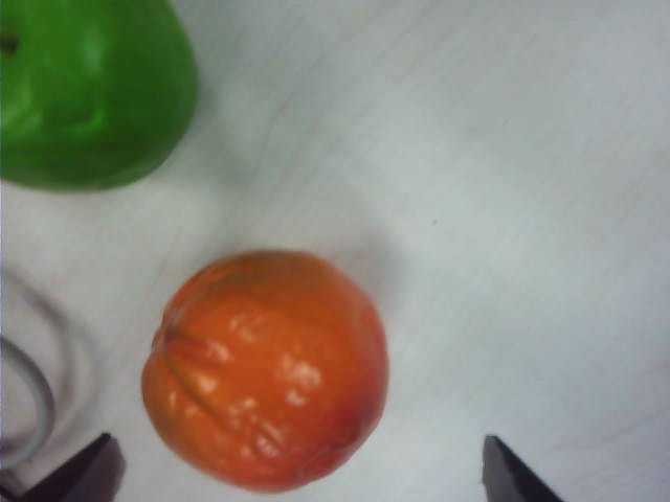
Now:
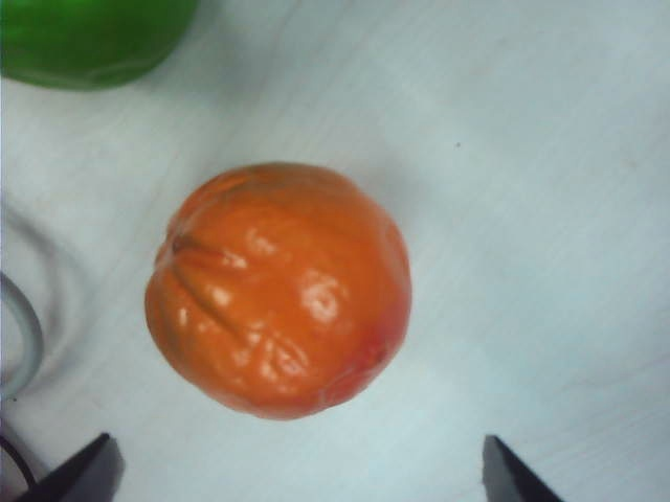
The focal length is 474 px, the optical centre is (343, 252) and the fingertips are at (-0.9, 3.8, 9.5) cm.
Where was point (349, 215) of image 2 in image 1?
[323, 303]
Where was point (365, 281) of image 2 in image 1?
[338, 366]
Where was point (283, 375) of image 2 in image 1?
[261, 457]
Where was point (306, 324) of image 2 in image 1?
[282, 409]
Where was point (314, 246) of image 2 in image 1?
[290, 335]
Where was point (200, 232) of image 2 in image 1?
[188, 324]
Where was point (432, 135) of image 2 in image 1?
[410, 214]
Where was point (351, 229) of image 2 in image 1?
[324, 317]
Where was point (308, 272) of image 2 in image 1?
[284, 359]
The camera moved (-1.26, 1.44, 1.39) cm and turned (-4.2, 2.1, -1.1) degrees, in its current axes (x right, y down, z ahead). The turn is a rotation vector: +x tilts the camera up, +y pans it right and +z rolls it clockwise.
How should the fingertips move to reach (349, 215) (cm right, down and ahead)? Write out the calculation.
Match in image 1: (323, 303)
Lens distortion: small
Corrected for the turn = (323, 303) rotated by (4.2, -2.1, 1.1) degrees = (305, 268)
Shift in y = 268 - 215 = 53 px
Pixels from centre = 268 - 252 = 16 px
Depth = (focal length * move down - pixels from centre * move ahead) / shift = (474 * 1.44 - 16 * 1.39) / 53 = (682.56 - 22.24) / 53 = 660.32 / 53 = 12.5 cm
Right of the camera = (x - centre x) * depth / focal length = (349 - 343) * 12.5 / 474 = 0.2 cm
Down from the camera = (y - centre y) * depth / focal length = (215 - 252) * 12.5 / 474 = -1.0 cm
Offset = (right, down, depth) - fingertips = (0.2, -1.0, 12.5) - (-0.9, 3.8, 9.5) = (1.1, -4.8, 3.0) cm
Between the fingers? no
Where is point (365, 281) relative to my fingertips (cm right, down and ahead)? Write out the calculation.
Match in image 1: (338, 366)
Lens distortion: small
Corrected for the turn = (338, 366) rotated by (4.2, -2.1, 1.1) degrees = (319, 330)
Shift in y = 330 - 281 = 49 px
Pixels from centre = 330 - 252 = 78 px
Depth = (focal length * move down - pixels from centre * move ahead) / shift = (474 * 1.44 - 78 * 1.39) / 49 = (682.56 - 108.42) / 49 = 574.14 / 49 = 11.7 cm
Right of the camera = (x - centre x) * depth / focal length = (365 - 343) * 11.7 / 474 = 0.5 cm
Down from the camera = (y - centre y) * depth / focal length = (281 - 252) * 11.7 / 474 = 0.7 cm
Offset = (right, down, depth) - fingertips = (0.5, 0.7, 11.7) - (-0.9, 3.8, 9.5) = (1.4, -3.1, 2.2) cm
Between the fingers? no
